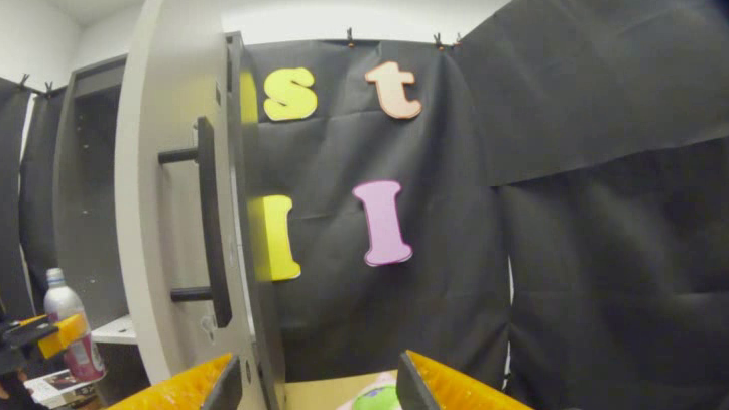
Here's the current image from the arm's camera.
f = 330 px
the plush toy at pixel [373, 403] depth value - 579 mm
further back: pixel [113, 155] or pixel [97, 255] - Pixel [113, 155]
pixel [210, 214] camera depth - 178 mm
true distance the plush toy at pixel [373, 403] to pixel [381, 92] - 1082 mm
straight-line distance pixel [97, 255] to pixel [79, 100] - 371 mm
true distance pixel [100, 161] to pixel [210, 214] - 602 mm
